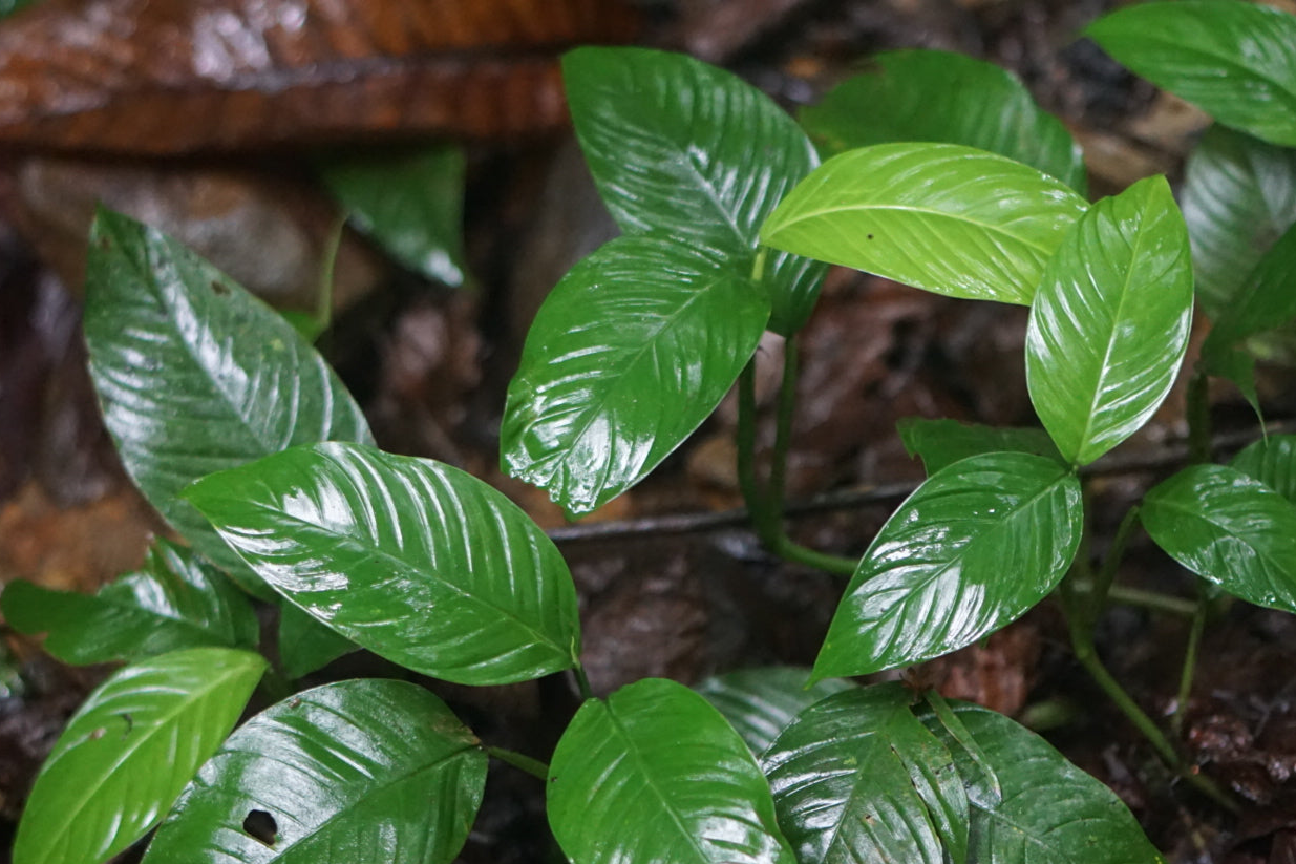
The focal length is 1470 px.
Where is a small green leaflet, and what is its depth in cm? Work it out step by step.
Position in the image: (401, 561)
Edge pixels: (205, 479), (577, 635)
Apparent span = sqrt((577 - 205)^2 + (635 - 479)^2) = 403 px
Real span ≈ 10.0 cm
Distance = focal length * real span / apparent span = 1470 * 10.0 / 403 = 36.5 cm
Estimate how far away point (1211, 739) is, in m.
0.439
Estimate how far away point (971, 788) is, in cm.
37.8
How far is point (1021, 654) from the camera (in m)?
0.485
